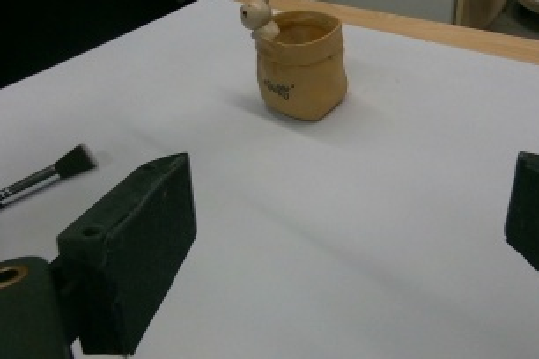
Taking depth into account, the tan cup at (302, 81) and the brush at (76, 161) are 21 cm apart.
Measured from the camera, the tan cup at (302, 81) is 32 cm away.
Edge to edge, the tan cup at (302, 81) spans 7 cm.
